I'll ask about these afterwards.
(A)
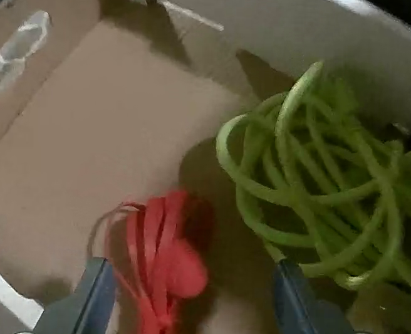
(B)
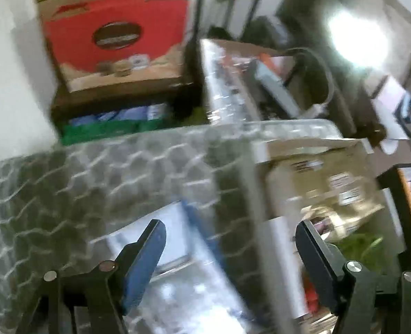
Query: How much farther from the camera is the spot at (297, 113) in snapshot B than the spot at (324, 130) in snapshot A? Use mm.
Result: 402 millimeters
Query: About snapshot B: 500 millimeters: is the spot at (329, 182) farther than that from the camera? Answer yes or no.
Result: no
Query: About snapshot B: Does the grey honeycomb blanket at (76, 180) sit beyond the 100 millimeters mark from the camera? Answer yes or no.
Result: yes
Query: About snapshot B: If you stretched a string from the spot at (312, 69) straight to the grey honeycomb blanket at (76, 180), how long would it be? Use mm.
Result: roughly 708 millimeters
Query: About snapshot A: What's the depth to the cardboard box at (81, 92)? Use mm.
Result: roughly 195 millimeters
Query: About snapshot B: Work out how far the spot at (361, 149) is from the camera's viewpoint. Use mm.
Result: roughly 238 millimeters
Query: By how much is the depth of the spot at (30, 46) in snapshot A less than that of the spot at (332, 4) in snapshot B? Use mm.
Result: 333 millimeters
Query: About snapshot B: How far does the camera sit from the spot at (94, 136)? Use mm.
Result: roughly 528 millimeters
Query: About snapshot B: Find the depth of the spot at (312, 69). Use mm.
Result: roughly 589 millimeters
